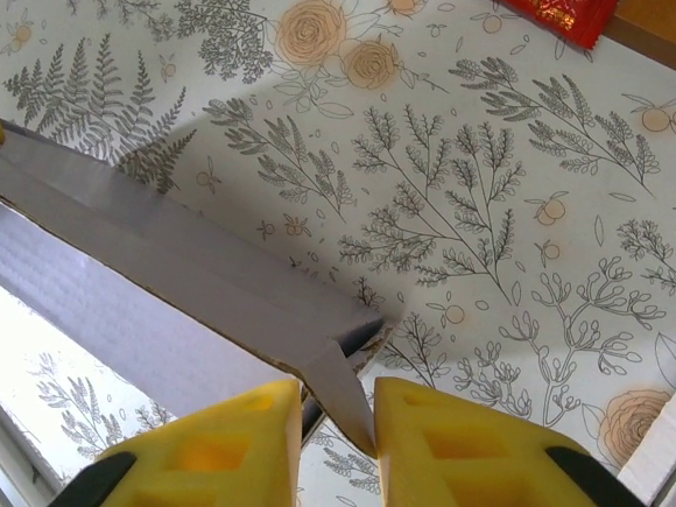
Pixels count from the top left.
1. From the tips of the fingers, how far forward along the approach axis is the wooden block at pixel <656, 20>? A rough figure will do.
15 centimeters
2. Which direction and how far sideways to align the fingertips with the wooden block at pixel <656, 20>? A rough figure will do.
14 centimeters to the right
